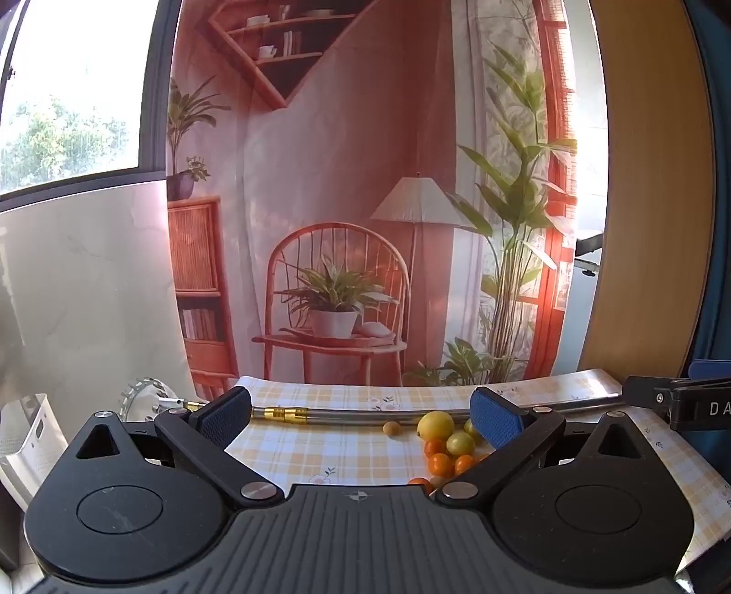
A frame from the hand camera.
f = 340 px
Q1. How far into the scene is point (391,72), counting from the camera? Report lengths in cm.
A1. 73.8 centimetres

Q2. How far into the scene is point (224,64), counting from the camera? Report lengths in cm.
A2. 75.2 centimetres

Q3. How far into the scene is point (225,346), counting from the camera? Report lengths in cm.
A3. 104.1 centimetres

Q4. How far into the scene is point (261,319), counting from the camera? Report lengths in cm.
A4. 100.5 centimetres

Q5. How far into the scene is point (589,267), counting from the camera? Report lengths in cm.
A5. 100.5 centimetres

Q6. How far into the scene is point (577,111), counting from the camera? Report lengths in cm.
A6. 71.3 centimetres

